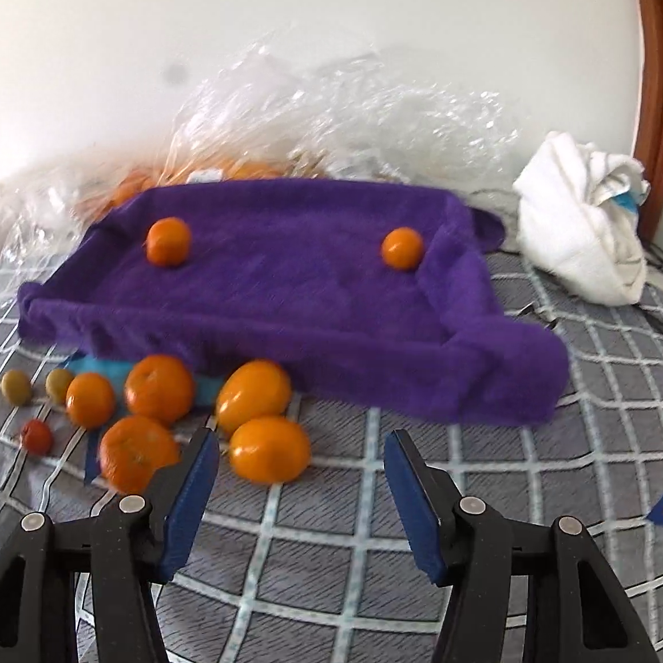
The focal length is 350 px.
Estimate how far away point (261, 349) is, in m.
0.182
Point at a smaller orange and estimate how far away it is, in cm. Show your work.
Pixel: (403, 246)
Endpoints: (382, 241), (423, 255)
Apparent size = √((423 − 382)² + (255 − 241)²) = 43 px
True size ≈ 3.1 cm
Depth = focal length × true size / apparent size = 350 × 3.1 / 43 = 25.2 cm
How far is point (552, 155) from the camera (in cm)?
22.9
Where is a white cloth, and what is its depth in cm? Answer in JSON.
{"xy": [578, 234], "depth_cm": 19.4}
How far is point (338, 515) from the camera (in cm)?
14.4
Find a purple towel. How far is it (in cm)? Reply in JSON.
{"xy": [285, 277], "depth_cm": 25.7}
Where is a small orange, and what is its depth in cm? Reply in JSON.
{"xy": [136, 445], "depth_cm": 14.6}
